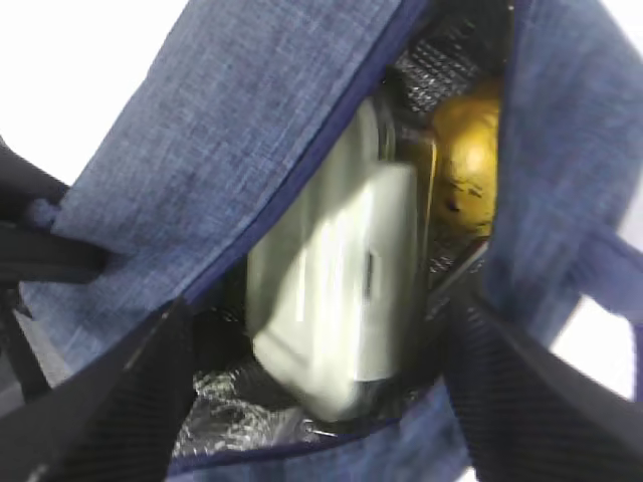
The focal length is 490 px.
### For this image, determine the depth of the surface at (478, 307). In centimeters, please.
11

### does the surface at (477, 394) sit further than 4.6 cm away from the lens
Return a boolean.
true

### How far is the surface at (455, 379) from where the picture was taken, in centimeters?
11

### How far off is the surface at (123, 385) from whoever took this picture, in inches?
3

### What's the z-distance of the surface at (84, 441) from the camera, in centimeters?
7

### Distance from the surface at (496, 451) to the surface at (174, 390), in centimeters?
7

